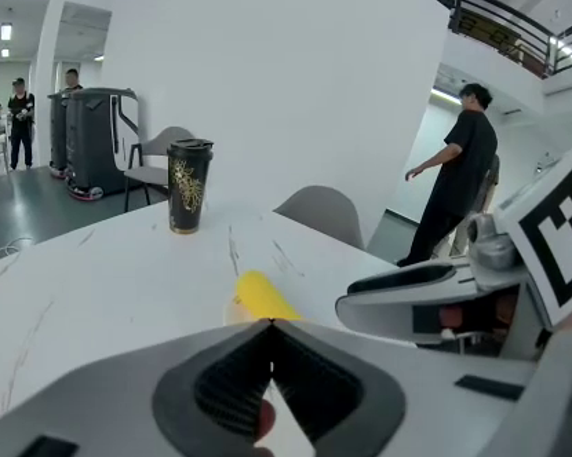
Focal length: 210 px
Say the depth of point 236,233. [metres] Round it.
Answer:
0.48
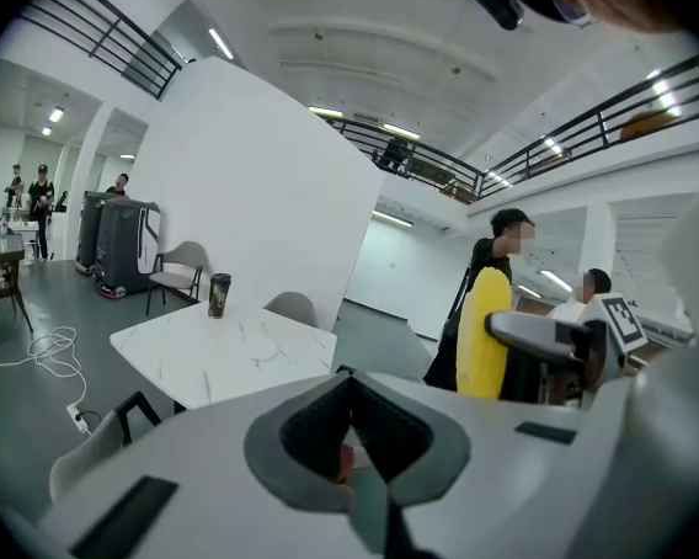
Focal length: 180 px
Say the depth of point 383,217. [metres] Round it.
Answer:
4.23
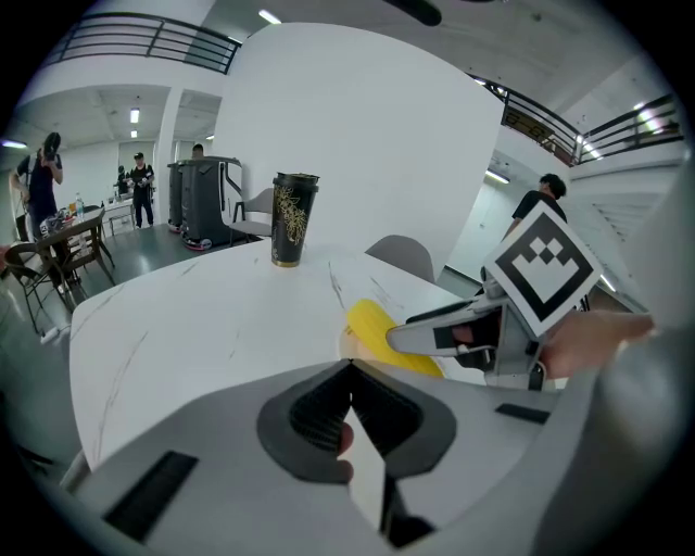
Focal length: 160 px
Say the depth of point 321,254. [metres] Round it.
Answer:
0.46
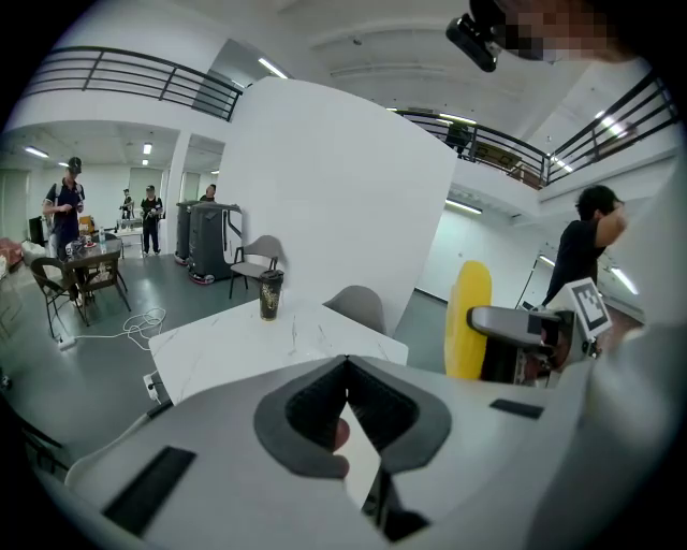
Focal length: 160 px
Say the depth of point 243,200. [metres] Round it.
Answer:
2.16
